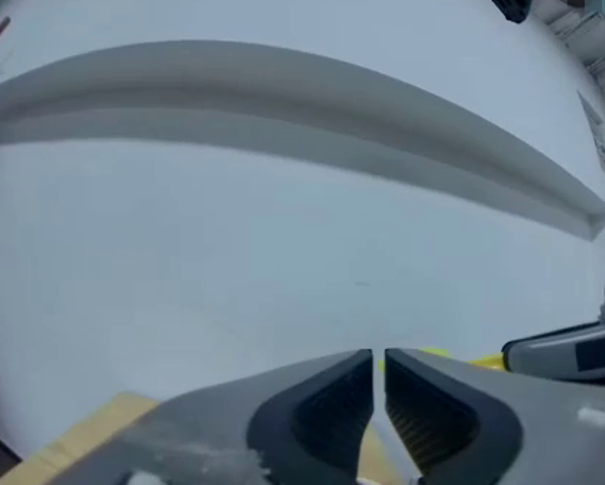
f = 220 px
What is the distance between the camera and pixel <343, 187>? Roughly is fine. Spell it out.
Four hundred seventy-seven millimetres
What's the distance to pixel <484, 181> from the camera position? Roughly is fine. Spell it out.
Four hundred ninety-two millimetres
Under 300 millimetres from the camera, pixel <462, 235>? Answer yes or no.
No
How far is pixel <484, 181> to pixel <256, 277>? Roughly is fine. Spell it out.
Six hundred seventy-nine millimetres
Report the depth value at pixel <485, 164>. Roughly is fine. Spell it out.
Four hundred ninety-eight millimetres
